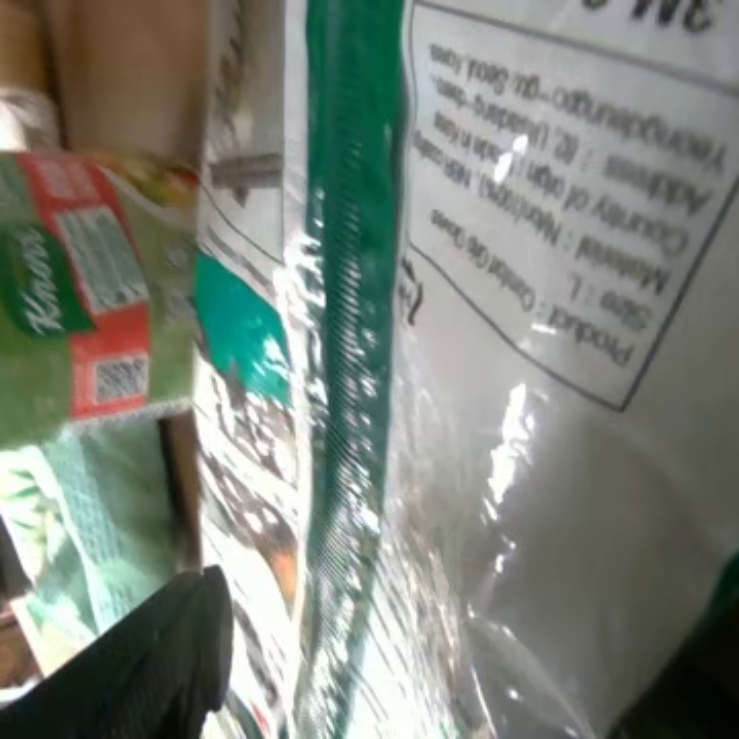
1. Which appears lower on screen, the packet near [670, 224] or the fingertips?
the fingertips
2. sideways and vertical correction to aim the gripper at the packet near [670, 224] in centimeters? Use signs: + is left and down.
(-2.7, -5.7)
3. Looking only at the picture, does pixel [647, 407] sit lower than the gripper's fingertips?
no
